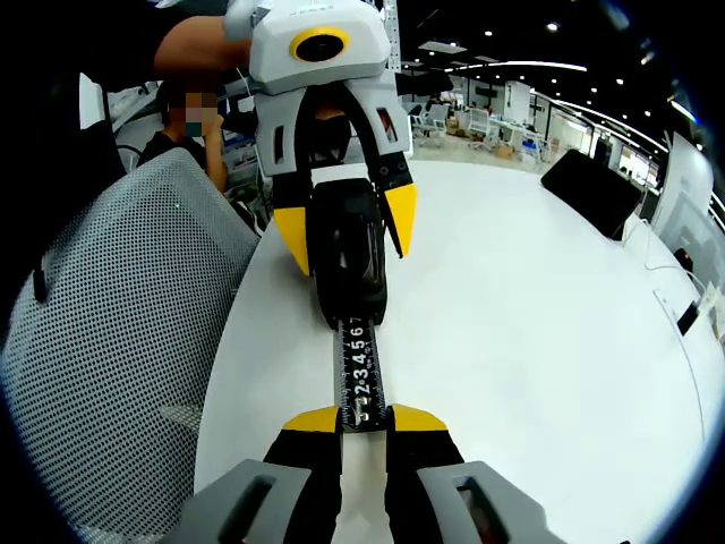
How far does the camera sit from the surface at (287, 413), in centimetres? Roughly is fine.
About 12 cm.
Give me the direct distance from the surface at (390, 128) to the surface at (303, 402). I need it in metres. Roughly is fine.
About 0.18 m.
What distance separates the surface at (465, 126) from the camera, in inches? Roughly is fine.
About 124 in.
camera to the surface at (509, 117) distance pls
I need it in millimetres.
About 3380 mm.
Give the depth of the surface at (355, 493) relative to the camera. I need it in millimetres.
About 90 mm.
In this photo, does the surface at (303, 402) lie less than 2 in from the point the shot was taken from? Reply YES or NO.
NO.
